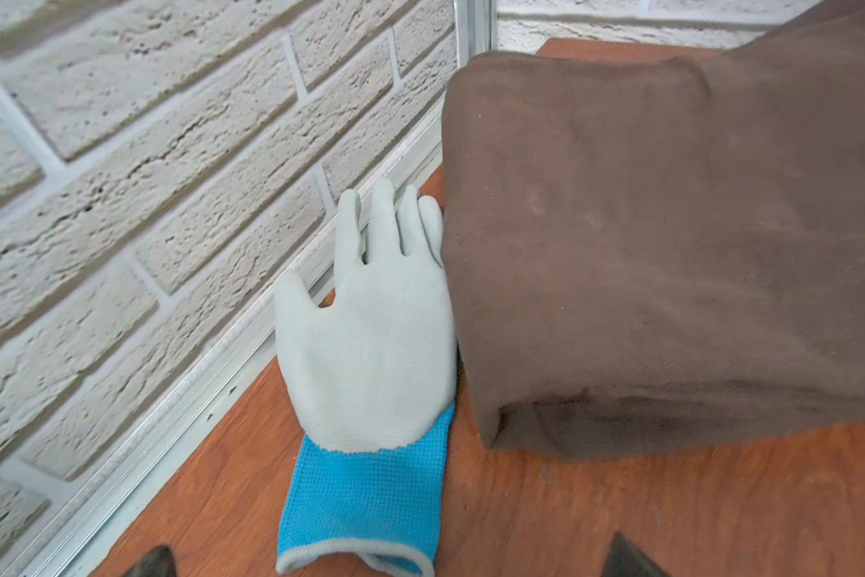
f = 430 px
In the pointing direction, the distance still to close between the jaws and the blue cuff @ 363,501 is 0.07 metres.
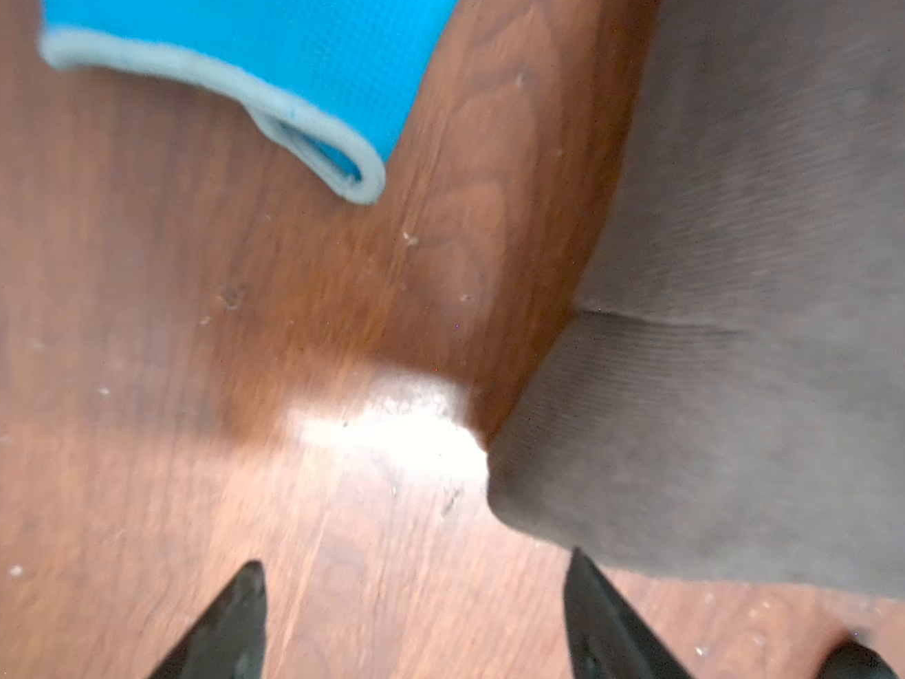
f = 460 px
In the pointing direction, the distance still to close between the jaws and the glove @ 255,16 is 0.04 metres.
